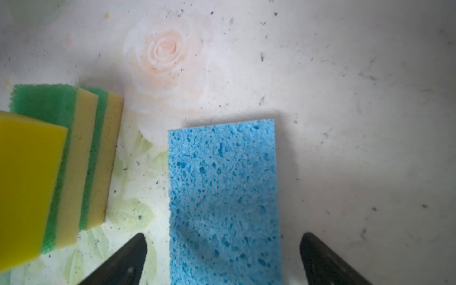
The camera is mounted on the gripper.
quick one: in the image, would the blue sponge seen at (225,244) go down or up to get to the yellow sponge seen at (40,140)?

up

what side of the yellow sponge seen at (40,140) is the gripper on, horizontally speaking, in this image?

right

Compared with the yellow sponge seen at (40,140), is the blue sponge seen at (225,244) on the right or the left in the picture?

right

